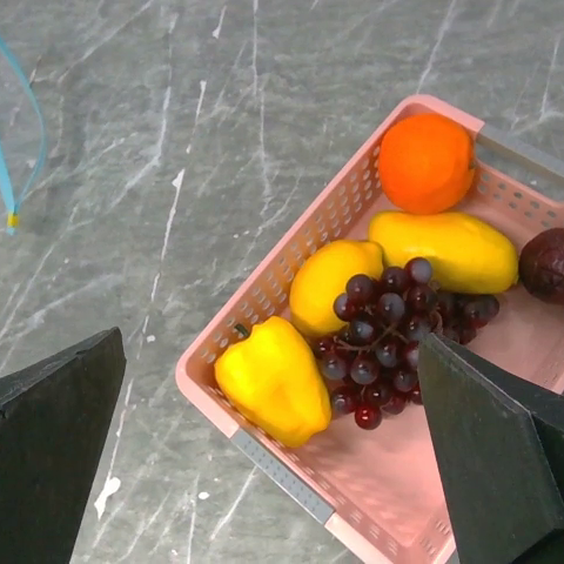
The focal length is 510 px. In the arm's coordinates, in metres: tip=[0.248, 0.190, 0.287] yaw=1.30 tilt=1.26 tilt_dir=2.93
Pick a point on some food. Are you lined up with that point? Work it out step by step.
Food: at (268, 378)
Spot straight below the gripper: (354, 431)
Offset right in the picture: about -0.053 m
Offset up in the picture: about 0.030 m
Picture right, in the arm's axes = (cos(yaw), sin(yaw)) = (cos(1.30), sin(1.30)) = (0.267, 0.964)
Picture up, in the arm's axes = (-sin(yaw), cos(yaw)) = (-0.964, 0.267)
Move = offset right * picture right + offset up * picture up = -0.053 * (0.267, 0.964) + 0.030 * (-0.964, 0.267) = (-0.043, -0.043) m
Target = tip + move = (0.248, 0.190) + (-0.043, -0.043) = (0.205, 0.147) m
Length of the move = sqrt((-0.043)^2 + (-0.043)^2) = 0.061 m
Lined up (within 0.02 m)? 0.061 >= 0.02, so no
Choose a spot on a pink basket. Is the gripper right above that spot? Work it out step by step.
Pink basket: at (362, 478)
Spot straight below the gripper: (354, 431)
Offset right in the picture: about 0.005 m
Offset up in the picture: about -0.035 m
Picture right, in the arm's axes = (cos(yaw), sin(yaw)) = (cos(1.30), sin(1.30)) = (0.267, 0.964)
Picture up, in the arm's axes = (-sin(yaw), cos(yaw)) = (-0.964, 0.267)
Move = offset right * picture right + offset up * picture up = 0.005 * (0.267, 0.964) + (-0.035) * (-0.964, 0.267) = (0.035, -0.005) m
Target = tip + move = (0.248, 0.190) + (0.035, -0.005) = (0.283, 0.185) m
Length of the move = sqrt(0.035^2 + (-0.005)^2) = 0.035 m
Lined up (within 0.02 m)? 0.035 >= 0.02, so no
